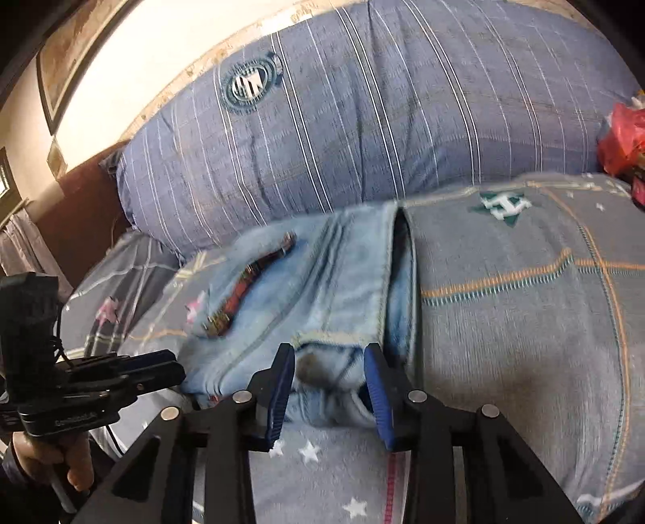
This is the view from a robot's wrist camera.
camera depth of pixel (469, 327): 15.8 cm
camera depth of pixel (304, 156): 45.1 cm
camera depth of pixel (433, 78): 32.4 cm
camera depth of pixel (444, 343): 16.0 cm
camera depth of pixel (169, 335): 33.5 cm
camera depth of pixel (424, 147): 39.0 cm
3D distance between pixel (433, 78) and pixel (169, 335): 66.3 cm
